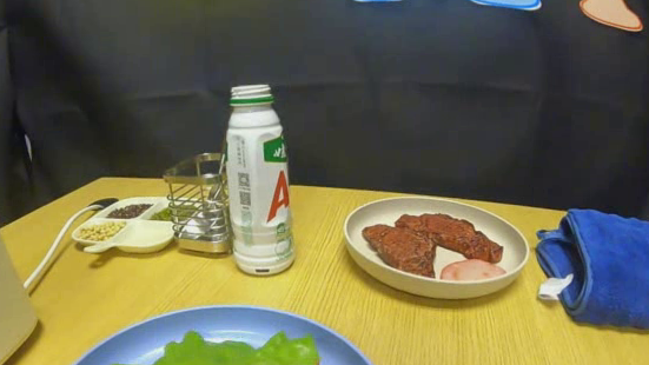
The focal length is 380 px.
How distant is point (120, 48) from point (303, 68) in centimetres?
38.7

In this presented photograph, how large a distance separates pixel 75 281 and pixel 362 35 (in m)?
0.620

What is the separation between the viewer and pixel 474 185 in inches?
26.02

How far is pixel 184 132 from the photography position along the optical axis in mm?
722

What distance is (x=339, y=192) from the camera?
633 millimetres

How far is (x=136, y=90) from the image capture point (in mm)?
701

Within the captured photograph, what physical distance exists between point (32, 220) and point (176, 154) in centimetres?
32.8

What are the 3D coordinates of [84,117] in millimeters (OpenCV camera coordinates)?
(-523, -193, 724)

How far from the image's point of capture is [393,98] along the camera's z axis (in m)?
0.653

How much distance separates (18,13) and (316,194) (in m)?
0.903

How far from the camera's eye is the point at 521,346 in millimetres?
255

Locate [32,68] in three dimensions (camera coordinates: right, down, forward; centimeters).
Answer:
(-67.1, -36.4, 68.7)

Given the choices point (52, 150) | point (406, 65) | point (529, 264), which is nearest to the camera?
point (529, 264)

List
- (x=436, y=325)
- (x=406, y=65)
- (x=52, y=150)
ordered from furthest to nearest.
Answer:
(x=52, y=150) > (x=406, y=65) > (x=436, y=325)

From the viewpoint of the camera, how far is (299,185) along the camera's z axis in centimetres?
72.9

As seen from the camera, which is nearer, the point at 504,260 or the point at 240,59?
the point at 504,260

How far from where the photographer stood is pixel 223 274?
1.221ft

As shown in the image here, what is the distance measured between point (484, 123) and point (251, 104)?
46.0 cm

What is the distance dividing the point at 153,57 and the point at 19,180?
0.520 meters

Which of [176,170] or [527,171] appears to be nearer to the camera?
[176,170]

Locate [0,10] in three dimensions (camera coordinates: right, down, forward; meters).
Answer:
(-0.757, -0.583, 0.607)

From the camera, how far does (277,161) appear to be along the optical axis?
0.350m

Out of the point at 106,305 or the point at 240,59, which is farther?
the point at 240,59
